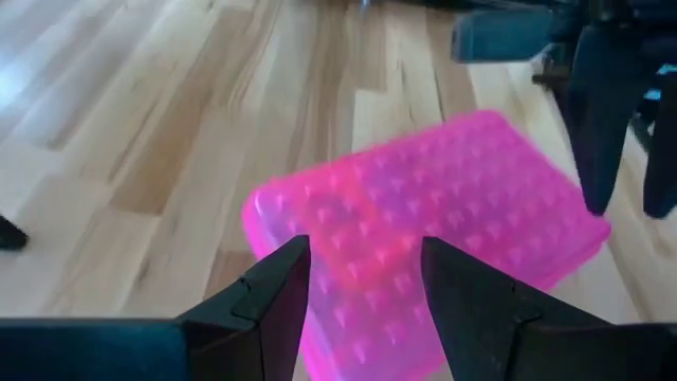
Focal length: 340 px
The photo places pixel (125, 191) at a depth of 24.6 cm.
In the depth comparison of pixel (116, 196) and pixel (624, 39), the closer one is pixel (624, 39).
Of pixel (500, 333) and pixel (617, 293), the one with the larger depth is pixel (617, 293).
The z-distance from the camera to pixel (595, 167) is 15.0 cm.
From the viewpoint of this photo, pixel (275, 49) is 36.6 cm away.
